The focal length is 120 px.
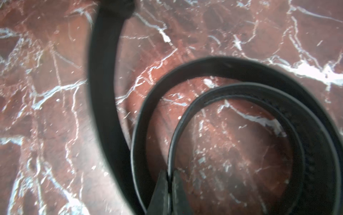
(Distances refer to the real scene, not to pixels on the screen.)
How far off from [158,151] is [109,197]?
64mm

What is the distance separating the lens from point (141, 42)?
152mm

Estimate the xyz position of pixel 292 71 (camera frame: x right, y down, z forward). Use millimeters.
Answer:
(130, -33, 126)

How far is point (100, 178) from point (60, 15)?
0.219 m

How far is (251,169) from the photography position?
0.112 metres

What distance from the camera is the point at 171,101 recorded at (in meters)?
0.133

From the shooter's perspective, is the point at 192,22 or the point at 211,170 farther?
the point at 192,22

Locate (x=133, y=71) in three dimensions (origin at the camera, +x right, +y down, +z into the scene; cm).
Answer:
(-4.2, -3.8, 14.5)

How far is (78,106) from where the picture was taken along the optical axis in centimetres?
14.4

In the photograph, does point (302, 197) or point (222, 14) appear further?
point (222, 14)

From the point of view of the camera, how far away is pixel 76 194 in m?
0.124

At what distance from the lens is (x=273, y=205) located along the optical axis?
0.344ft

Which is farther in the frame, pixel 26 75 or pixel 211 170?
pixel 26 75

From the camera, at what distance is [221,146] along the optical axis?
11.9 cm

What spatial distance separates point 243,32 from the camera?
0.140 m

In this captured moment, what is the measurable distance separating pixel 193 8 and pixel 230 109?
5.01 inches

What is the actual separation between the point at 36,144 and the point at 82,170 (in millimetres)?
66
